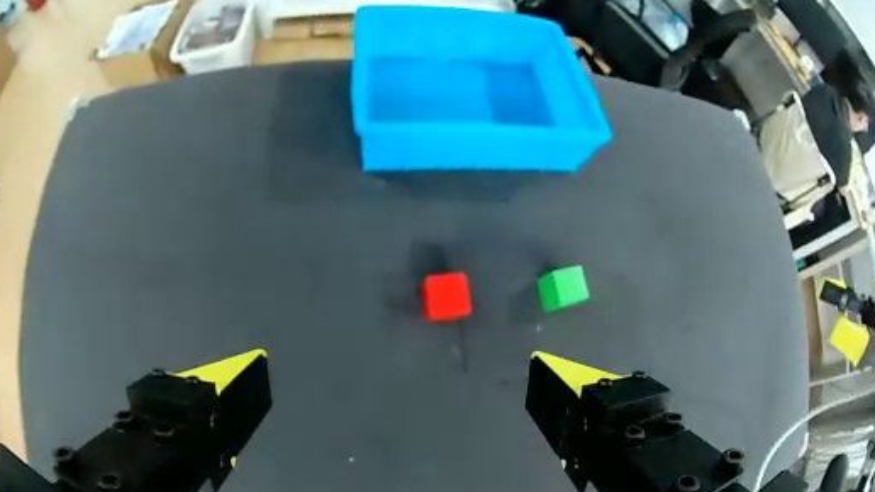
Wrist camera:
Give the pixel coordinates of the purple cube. purple cube not found
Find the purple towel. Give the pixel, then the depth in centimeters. not in view
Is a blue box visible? yes
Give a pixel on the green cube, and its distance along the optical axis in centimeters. <565, 287>, 26.7 cm
